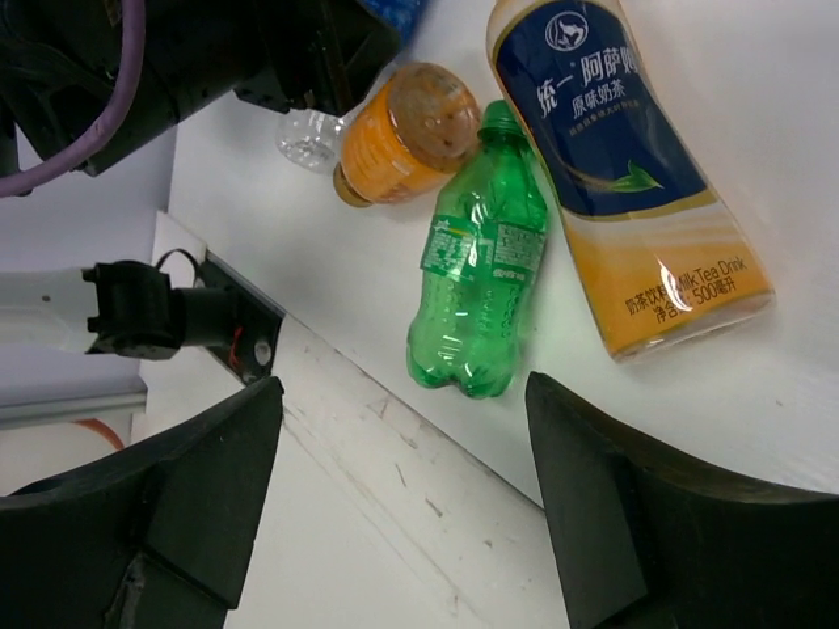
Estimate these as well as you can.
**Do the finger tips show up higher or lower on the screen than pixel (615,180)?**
lower

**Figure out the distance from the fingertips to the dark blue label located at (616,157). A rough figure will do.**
0.13 metres

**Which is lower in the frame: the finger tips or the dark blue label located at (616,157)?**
the finger tips

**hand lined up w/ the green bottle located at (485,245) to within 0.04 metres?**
no

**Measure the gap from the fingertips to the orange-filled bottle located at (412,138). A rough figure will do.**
0.17 metres

